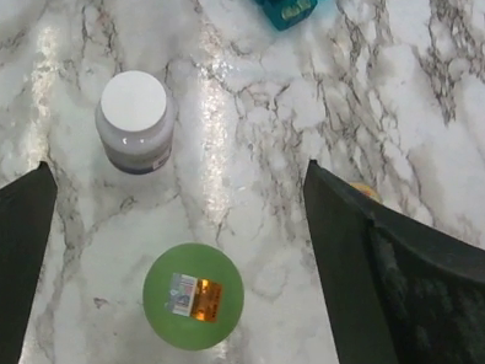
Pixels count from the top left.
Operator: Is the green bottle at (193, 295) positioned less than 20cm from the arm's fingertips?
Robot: yep
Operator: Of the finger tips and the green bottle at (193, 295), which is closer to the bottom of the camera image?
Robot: the green bottle at (193, 295)
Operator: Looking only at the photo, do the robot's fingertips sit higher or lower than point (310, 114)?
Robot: lower
